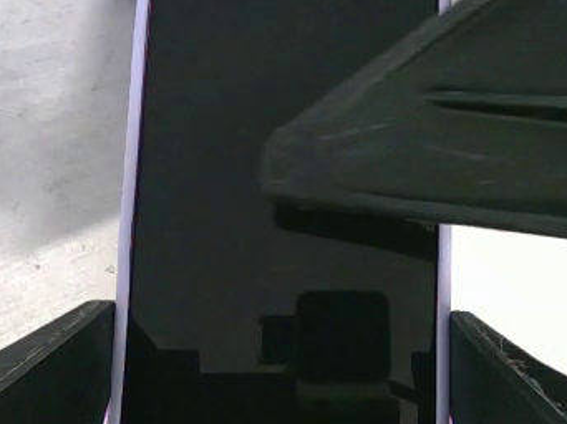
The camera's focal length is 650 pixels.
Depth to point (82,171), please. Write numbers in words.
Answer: Twenty centimetres.
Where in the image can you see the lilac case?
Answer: (221,173)
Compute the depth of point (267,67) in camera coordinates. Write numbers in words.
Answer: Fifteen centimetres.
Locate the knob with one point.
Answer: Can't see any knob.
